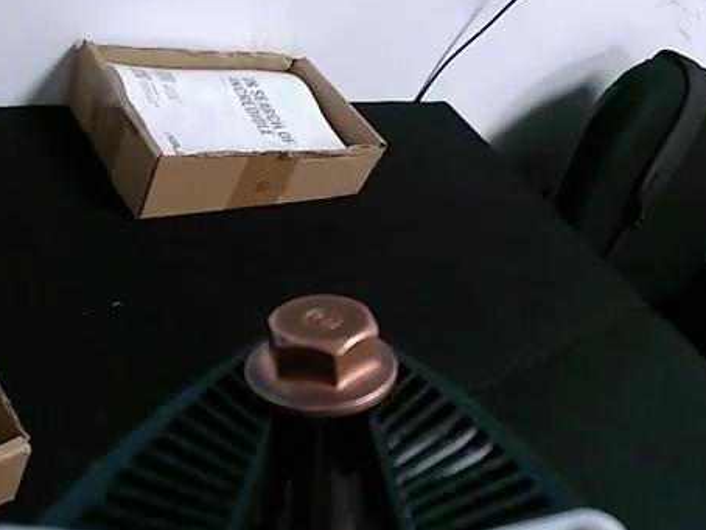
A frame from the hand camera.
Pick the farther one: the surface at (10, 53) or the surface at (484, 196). the surface at (484, 196)
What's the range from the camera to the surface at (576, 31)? about 786mm
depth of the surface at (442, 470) about 90mm
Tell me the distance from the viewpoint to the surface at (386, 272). about 497mm
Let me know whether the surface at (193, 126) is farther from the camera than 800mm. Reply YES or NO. NO
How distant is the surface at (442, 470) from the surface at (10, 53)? about 422mm
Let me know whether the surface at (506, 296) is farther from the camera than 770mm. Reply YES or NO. NO
